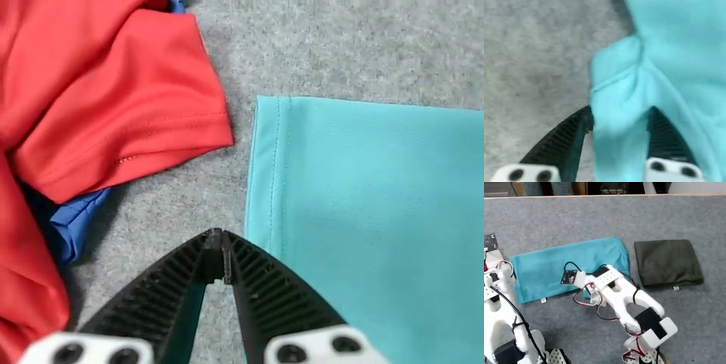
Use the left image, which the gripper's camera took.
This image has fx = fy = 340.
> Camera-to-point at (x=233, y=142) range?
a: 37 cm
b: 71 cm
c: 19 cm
c
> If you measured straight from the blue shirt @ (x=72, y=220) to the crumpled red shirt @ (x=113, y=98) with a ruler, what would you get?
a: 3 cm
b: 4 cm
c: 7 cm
c
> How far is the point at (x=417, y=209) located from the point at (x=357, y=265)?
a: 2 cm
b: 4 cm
b
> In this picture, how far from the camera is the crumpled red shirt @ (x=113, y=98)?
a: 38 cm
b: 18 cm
b
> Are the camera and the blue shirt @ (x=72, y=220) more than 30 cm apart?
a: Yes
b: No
b
